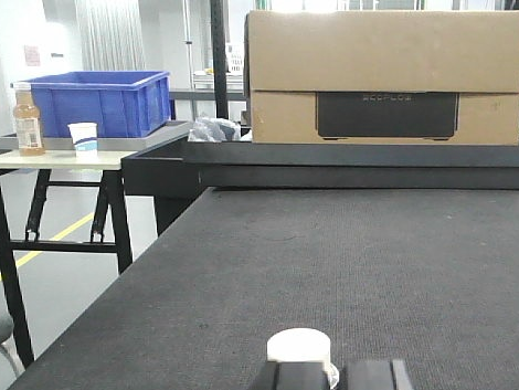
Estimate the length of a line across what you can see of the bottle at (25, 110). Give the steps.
Actual span ≈ 17.4 cm
Opposite edges: (22, 81), (31, 155)
Apparent span = √((31 - 22)² + (155 - 81)²) = 75 px
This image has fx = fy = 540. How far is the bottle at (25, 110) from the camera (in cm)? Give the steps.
Depth = focal length × actual span / apparent span = 540 × 17.4 / 75 = 125.3 cm
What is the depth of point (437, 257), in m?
0.64
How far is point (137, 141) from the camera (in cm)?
135.5
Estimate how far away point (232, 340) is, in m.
0.46
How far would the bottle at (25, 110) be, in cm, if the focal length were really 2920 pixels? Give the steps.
Depth = focal length × actual span / apparent span = 2920 × 17.4 / 75 = 677.4 cm
